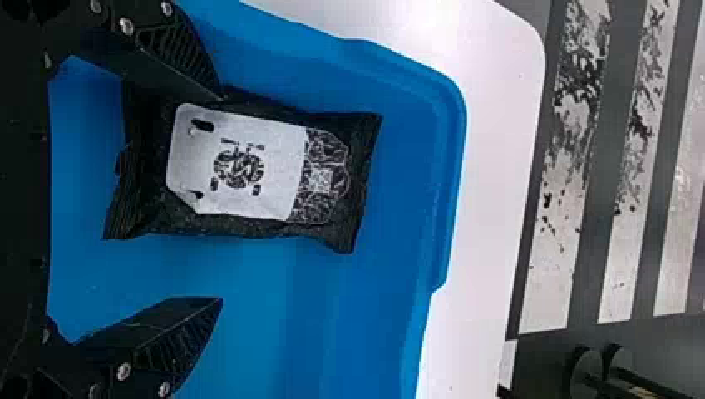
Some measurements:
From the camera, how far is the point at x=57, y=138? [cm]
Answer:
16.8 centimeters
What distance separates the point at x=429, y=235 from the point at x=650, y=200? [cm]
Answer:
271.8 centimeters
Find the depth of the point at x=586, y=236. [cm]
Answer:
186.9 centimeters
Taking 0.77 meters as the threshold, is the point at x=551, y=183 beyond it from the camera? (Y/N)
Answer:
Y
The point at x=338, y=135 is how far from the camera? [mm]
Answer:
212 millimeters
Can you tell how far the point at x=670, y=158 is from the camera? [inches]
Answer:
91.4 inches
